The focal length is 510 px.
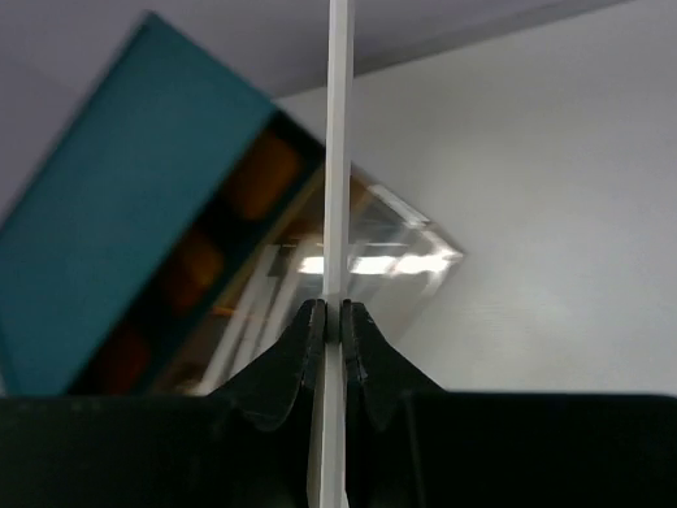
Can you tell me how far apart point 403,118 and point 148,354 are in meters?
0.345

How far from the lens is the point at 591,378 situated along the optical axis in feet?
1.313

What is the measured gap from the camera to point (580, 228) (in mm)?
433

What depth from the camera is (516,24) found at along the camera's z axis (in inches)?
20.27

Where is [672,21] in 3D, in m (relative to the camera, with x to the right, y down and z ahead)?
(0.292, -0.204, 0.441)

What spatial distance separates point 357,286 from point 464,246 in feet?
0.371

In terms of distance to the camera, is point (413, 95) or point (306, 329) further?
point (413, 95)

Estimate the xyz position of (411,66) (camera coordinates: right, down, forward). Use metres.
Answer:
(0.081, -0.207, 0.562)

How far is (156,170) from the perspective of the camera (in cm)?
35.8

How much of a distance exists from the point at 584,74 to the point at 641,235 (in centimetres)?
16.2

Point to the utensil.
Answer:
[339, 113]

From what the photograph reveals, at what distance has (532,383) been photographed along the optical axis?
1.378 feet

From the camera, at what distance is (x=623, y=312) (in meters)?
0.401

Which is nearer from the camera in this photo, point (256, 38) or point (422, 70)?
point (422, 70)

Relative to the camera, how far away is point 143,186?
36.0cm

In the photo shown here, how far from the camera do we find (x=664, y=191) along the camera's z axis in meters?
0.409

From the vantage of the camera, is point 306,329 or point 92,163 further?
point 92,163

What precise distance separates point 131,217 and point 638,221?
15.42 inches
